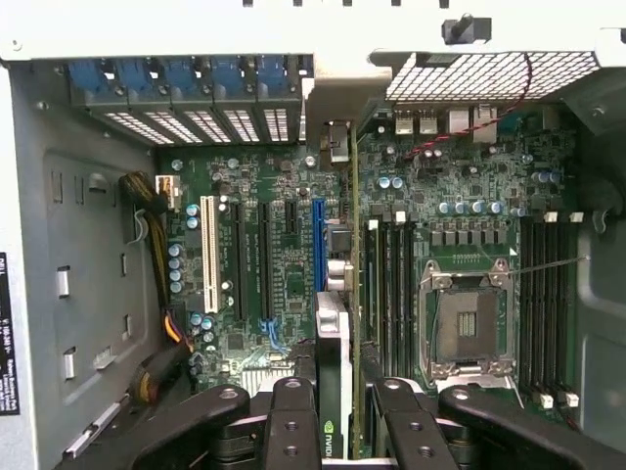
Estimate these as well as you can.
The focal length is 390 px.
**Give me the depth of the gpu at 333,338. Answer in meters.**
Roughly 0.129 meters.

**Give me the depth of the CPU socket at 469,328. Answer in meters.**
Roughly 0.304 meters.

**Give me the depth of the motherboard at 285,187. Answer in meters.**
Roughly 0.293 meters.

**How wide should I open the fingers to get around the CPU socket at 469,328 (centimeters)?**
7.5 centimeters

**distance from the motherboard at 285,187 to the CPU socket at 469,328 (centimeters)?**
The distance is about 18.2 centimeters.

